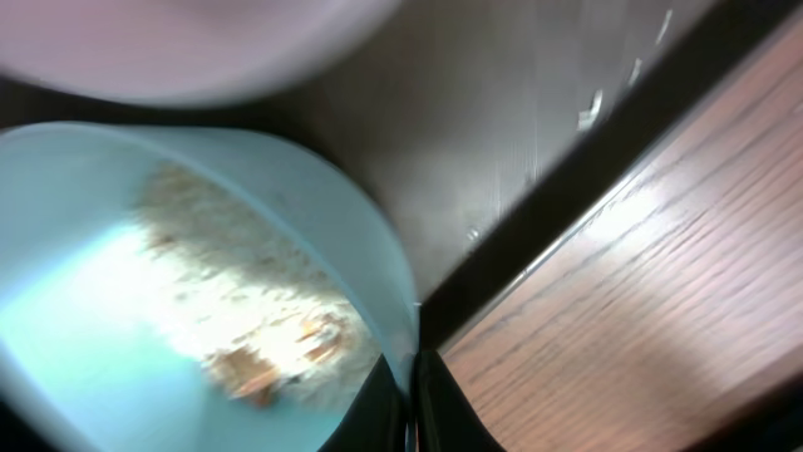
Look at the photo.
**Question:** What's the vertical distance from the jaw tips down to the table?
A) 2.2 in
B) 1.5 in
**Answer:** A)

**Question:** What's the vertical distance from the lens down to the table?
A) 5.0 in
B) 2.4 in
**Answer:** A)

